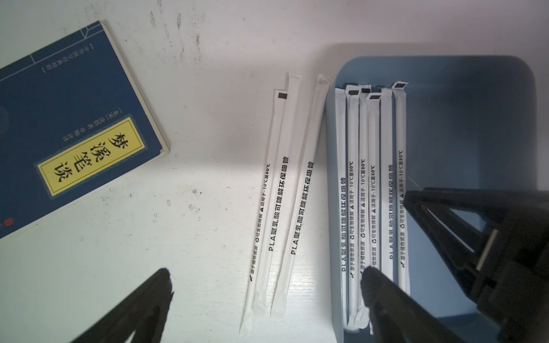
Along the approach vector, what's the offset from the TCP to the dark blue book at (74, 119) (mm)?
115 mm
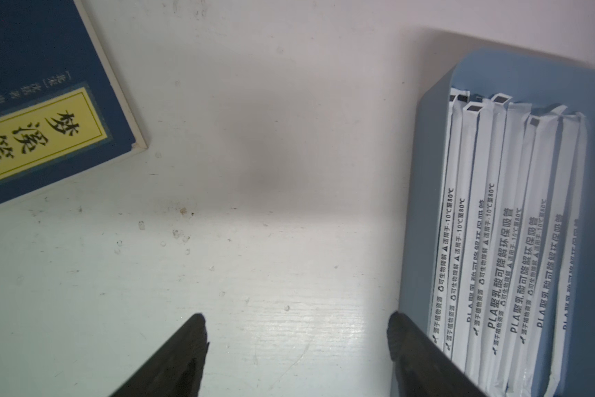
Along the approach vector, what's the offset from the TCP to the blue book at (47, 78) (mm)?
87 mm
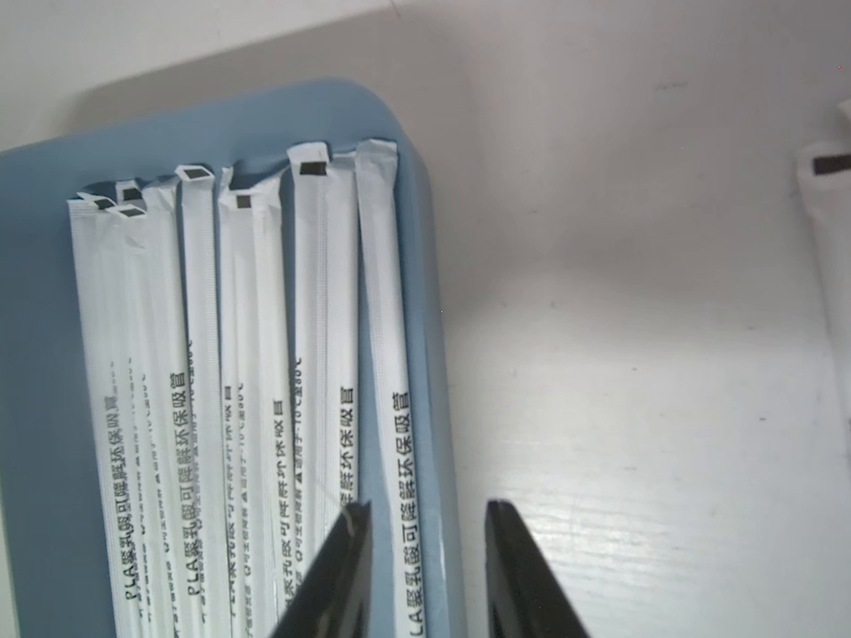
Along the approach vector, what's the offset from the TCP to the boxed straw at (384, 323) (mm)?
75 mm
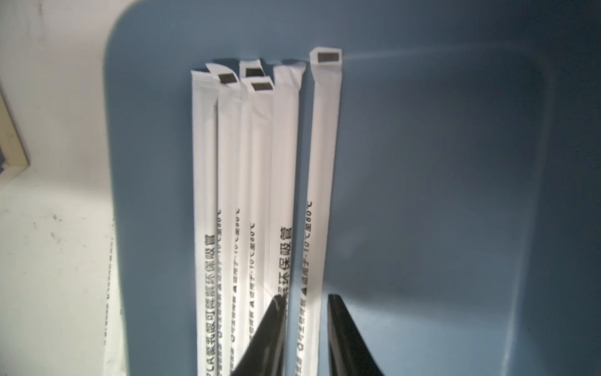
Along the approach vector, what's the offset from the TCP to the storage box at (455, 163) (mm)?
24 mm
